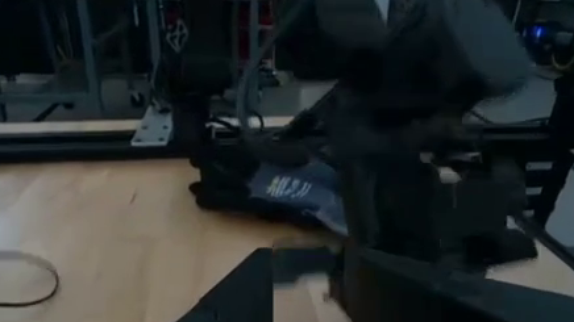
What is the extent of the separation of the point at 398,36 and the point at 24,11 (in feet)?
12.436

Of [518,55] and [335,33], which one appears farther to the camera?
[335,33]

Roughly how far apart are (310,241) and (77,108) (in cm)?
309.3

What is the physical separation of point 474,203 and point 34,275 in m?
0.344

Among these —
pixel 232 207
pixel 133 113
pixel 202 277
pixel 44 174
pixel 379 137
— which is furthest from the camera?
pixel 133 113

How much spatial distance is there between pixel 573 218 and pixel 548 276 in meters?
2.086

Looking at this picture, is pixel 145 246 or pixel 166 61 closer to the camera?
pixel 145 246

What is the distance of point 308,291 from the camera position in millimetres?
341

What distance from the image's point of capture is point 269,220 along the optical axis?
17.32 inches

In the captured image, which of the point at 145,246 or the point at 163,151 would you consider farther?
the point at 163,151

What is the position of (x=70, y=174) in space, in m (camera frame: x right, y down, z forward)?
(-0.275, 0.017, 0.531)

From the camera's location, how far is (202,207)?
46.2 centimetres

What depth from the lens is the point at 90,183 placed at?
509mm

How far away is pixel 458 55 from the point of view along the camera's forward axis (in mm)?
226

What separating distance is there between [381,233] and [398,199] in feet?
0.079

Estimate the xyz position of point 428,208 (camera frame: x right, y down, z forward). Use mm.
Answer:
(85, 29, 258)

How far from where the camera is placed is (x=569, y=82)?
0.691 m

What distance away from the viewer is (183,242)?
400 mm

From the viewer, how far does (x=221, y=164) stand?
47.1cm

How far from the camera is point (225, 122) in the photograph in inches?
24.01

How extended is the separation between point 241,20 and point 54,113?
60.66 inches

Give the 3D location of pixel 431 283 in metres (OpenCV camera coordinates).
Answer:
(0.024, 0.020, 0.069)

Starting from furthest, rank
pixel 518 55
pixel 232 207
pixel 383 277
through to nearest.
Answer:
pixel 232 207, pixel 518 55, pixel 383 277
